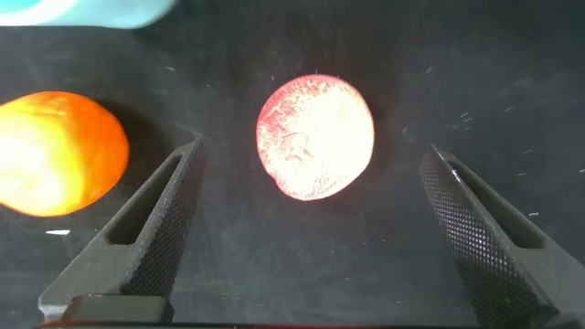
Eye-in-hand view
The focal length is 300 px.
Question: Report the depth value at the point at x=495, y=312. (in m)
Answer: 0.080

Question: Less than 0.5 m from the camera: is that where the point at x=253, y=279 is? Answer yes or no.
Answer: yes

Question: The point at x=495, y=312 is how far from the point at x=253, y=279 in m?
Answer: 0.216

Question: Range to the point at x=495, y=100 in m?
Answer: 0.193

Question: Which one is more distant from the lens: the point at x=372, y=48 or the point at x=208, y=234?
Answer: point at x=208, y=234

Question: Length of the straight line joining the point at x=372, y=48 and the point at x=495, y=100 in m?
Answer: 0.089

Question: Camera distance of the point at x=383, y=299 in m?
Answer: 0.269

Question: Can you tell how far the point at x=364, y=282 is from the camera in m?
Answer: 0.262

